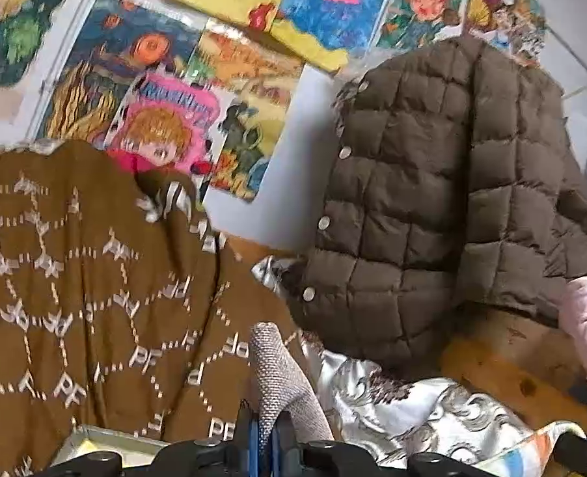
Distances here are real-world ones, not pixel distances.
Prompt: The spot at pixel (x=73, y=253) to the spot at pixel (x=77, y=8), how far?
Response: 27.6 inches

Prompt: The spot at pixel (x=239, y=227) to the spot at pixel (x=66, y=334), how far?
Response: 28.5 inches

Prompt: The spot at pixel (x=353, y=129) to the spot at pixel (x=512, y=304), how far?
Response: 18.2 inches

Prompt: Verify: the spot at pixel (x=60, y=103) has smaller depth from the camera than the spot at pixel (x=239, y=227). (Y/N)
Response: Y

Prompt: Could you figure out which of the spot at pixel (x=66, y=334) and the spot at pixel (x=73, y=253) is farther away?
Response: The spot at pixel (x=73, y=253)

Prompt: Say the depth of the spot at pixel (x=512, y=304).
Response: 25.0 inches

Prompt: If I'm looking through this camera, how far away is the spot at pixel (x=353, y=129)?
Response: 36.6 inches

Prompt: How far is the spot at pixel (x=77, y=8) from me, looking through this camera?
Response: 36.4 inches

